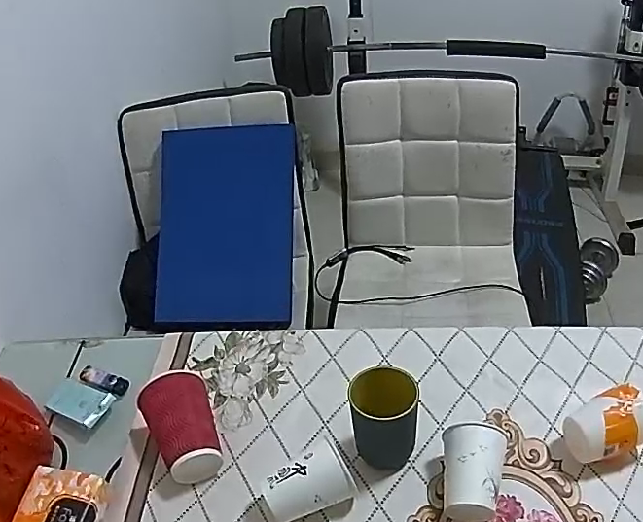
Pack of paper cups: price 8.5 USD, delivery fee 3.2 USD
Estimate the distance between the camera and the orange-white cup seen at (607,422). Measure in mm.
557 millimetres
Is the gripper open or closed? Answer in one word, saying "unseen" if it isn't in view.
Unseen
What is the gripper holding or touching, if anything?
No gripper can be seen in the photo, and nothing is seen being held.
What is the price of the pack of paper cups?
8.5 USD
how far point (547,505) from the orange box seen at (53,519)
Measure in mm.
528 millimetres
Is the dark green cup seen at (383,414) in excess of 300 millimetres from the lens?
Yep
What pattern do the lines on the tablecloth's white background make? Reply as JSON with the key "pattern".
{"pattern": "diamond grid"}
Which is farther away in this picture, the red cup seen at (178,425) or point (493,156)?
Point (493,156)
